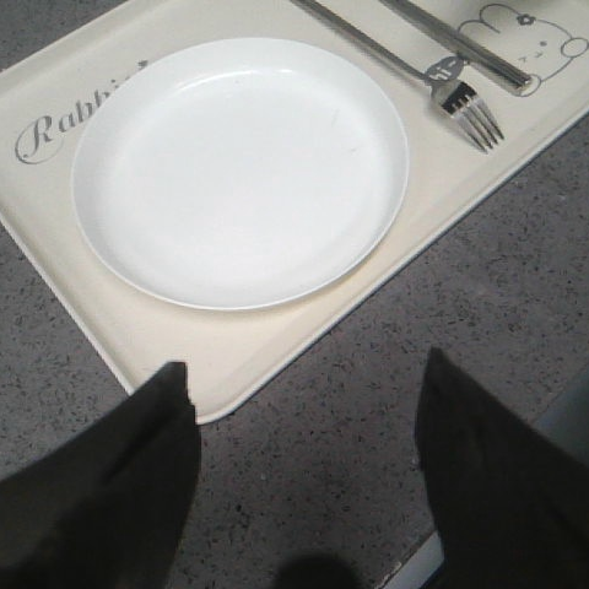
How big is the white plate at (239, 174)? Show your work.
Actual span ≈ 18.3 cm
Edge pixels: (73, 173), (408, 173)
Apparent span = 408 - 73 = 335 px
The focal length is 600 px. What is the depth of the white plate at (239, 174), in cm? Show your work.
Distance from the camera = focal length · actual span / apparent span = 600 · 18.3 / 335 = 32.8 cm
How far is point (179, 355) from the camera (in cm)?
29.7
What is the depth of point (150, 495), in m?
0.089
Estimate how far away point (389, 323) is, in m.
0.302
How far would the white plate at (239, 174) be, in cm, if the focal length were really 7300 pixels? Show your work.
Distance from the camera = focal length · actual span / apparent span = 7300 · 18.3 / 335 = 398.8 cm
